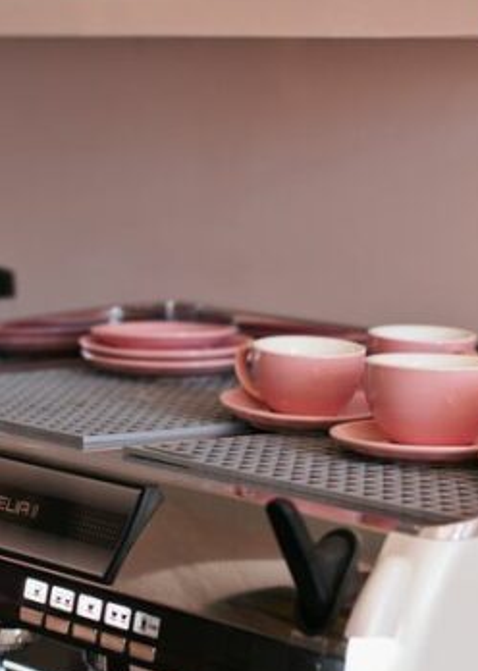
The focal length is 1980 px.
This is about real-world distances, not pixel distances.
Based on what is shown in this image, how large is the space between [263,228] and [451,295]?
0.24 m

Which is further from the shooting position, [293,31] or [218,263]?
[218,263]

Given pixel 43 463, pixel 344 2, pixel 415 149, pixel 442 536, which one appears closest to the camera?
pixel 442 536

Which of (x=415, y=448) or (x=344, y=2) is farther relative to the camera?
(x=344, y=2)

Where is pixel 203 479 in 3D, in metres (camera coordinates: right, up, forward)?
(-0.02, -0.08, 1.13)

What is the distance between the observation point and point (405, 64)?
5.79 ft

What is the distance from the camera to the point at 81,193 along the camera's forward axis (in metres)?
2.10

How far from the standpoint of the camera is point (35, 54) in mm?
2132

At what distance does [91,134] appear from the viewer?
208 centimetres

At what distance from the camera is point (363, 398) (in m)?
1.34

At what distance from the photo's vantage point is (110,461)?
1184 mm

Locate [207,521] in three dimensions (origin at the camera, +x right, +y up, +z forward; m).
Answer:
(-0.02, -0.10, 1.10)

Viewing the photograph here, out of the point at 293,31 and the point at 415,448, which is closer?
the point at 415,448

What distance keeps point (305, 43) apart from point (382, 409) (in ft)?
2.41

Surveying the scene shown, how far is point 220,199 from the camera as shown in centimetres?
195

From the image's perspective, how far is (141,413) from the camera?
1.34 metres

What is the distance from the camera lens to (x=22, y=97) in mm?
2155

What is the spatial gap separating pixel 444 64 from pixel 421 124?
0.06m

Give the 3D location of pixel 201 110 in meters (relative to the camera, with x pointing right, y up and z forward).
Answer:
(-0.04, 0.22, 1.96)

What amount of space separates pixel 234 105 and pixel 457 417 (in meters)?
0.80

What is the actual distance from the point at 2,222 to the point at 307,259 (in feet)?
1.51

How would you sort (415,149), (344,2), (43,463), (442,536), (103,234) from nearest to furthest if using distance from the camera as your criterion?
1. (442,536)
2. (43,463)
3. (344,2)
4. (415,149)
5. (103,234)

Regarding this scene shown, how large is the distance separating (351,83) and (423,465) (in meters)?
0.71
